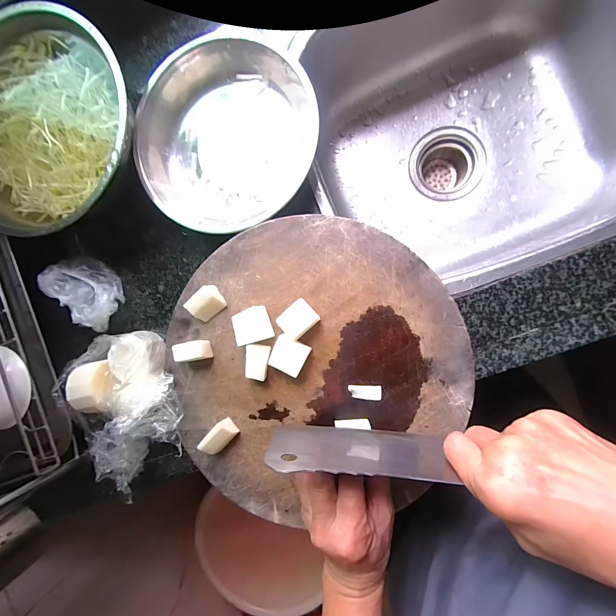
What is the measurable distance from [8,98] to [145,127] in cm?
16.3

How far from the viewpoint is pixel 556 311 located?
1.020ft

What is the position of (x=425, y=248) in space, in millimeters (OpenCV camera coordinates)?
(186, -94, 490)

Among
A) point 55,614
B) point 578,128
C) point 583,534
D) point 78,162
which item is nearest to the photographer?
point 583,534

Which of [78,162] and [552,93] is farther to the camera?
[552,93]

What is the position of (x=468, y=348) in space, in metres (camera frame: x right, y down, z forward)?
(0.147, 0.037, 0.283)

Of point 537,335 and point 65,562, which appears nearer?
point 537,335

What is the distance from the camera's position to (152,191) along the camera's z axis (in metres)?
0.34

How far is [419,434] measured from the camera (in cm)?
29.2

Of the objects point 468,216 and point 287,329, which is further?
point 468,216

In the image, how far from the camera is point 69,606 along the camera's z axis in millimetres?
536

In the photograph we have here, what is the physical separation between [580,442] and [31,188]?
1.784ft

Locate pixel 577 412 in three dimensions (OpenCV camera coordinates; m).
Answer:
(0.977, 0.377, 1.118)

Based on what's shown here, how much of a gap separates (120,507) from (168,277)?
59.5 centimetres

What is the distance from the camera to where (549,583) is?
21.6 cm

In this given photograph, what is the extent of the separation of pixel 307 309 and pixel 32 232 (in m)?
0.31

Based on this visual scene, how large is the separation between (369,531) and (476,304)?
23.4 cm

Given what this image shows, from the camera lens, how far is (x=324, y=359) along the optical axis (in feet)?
1.01

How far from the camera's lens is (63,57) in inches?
13.29

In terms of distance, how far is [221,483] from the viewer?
12.84 inches

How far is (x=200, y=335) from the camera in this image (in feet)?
1.08

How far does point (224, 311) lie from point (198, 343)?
0.04 m

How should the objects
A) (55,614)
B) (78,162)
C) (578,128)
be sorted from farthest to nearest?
(55,614) > (578,128) > (78,162)
